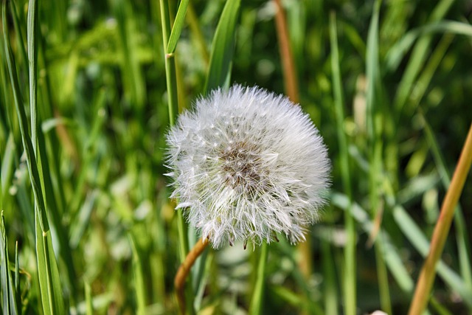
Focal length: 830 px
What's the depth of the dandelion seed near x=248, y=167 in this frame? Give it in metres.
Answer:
0.226 m
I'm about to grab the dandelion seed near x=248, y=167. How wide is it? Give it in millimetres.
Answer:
46 mm
